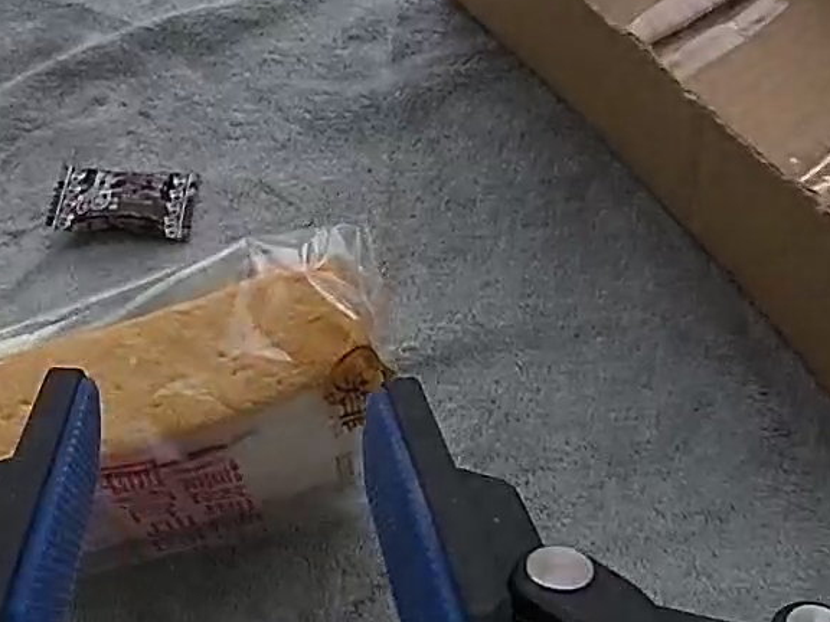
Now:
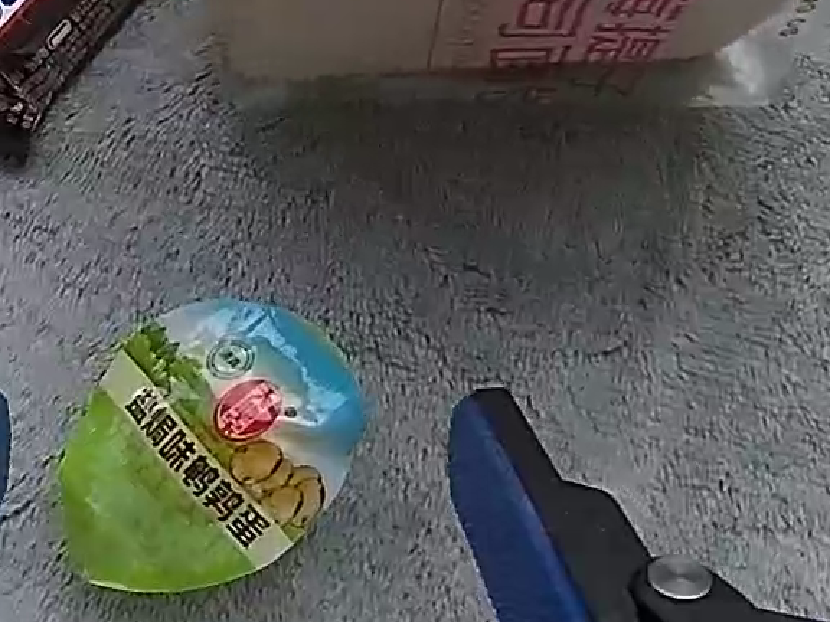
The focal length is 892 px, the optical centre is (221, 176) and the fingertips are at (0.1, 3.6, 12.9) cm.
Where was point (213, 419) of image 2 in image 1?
out of view
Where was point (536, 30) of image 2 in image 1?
[170, 531]
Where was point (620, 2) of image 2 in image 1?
[209, 512]
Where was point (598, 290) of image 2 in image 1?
out of view
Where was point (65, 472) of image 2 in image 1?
out of view
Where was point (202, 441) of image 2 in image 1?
out of view
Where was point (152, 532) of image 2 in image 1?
out of view
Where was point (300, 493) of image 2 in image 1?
out of view
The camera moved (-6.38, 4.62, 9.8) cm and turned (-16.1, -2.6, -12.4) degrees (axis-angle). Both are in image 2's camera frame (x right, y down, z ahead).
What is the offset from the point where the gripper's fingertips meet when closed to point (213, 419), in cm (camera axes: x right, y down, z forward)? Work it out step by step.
Match in image 1: out of view, so can't triangulate
Depth ≈ 12.7 cm
Right of the camera = (x - centre x) * depth / focal length = (213 - 221) * 12.7 / 892 = -0.1 cm
Down from the camera = (y - centre y) * depth / focal length = (419 - 176) * 12.7 / 892 = 3.5 cm
From the fingertips = (right, down, depth) - fingertips = (-0.1, 3.5, 12.7) - (0.1, 3.6, 12.9) = (-0.2, -0.1, -0.2) cm
If I closed now, would that point be between the fingertips? yes
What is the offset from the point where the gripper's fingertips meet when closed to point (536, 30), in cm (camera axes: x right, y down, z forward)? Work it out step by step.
Match in image 1: (170, 531)
Lens distortion: noticeable, but triangulation still works here
With the camera's turn undone = (170, 531) rotated by (16.1, 2.6, 12.4) degrees = (169, 251)
Shift in x = 169 - 536 = -367 px
Pixels from centre = 169 - 221 = -52 px
Depth = (focal length * move right - pixels from centre * move ahead) / shift = (892 * (-6.38) - (-52) * 9.8) / (-367) = (-5690.96 - (-509.6)) / (-367) = -5181.36 / (-367) = 14.1 cm
Right of the camera ≈ 5.3 cm
Down from the camera ≈ -2.4 cm
From the fingertips = (right, down, depth) - fingertips = (5.3, -2.4, 14.1) - (0.1, 3.6, 12.9) = (5.2, -6.0, 1.2) cm
If I closed now, would that point be between the fingertips? no
